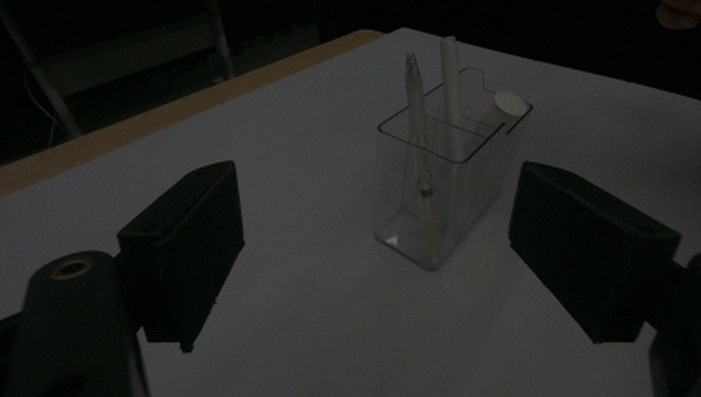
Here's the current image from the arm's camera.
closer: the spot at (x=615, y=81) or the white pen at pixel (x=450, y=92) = white pen at pixel (x=450, y=92)
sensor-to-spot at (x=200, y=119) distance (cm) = 44.1
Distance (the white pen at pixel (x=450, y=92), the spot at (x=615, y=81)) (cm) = 38.6
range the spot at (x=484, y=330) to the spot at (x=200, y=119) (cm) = 38.9
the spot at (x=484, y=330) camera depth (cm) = 23.4
